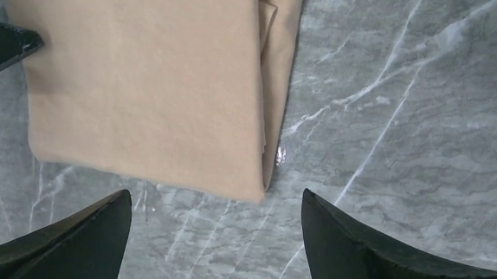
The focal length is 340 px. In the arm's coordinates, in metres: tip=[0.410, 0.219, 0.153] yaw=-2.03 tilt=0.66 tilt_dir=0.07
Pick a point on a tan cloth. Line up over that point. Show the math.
Tan cloth: pixel (153, 87)
Where the gripper would land: (285, 130)
Gap right in the picture: about -0.105 m
Gap up in the picture: about 0.032 m
Picture right, in the arm's axes = (cos(yaw), sin(yaw)) = (cos(-2.03), sin(-2.03)) = (-0.443, -0.896)
Picture up, in the arm's axes = (-sin(yaw), cos(yaw)) = (0.896, -0.443)
Move = gap right * picture right + gap up * picture up = -0.105 * (-0.443, -0.896) + 0.032 * (0.896, -0.443) = (0.075, 0.080) m
Target = tip + move = (0.410, 0.219) + (0.075, 0.080) = (0.485, 0.299) m
Length of the move = sqrt(0.075^2 + 0.080^2) = 0.110 m
Lined up to begin with (within 0.02 m)? 0.110 >= 0.02, so no
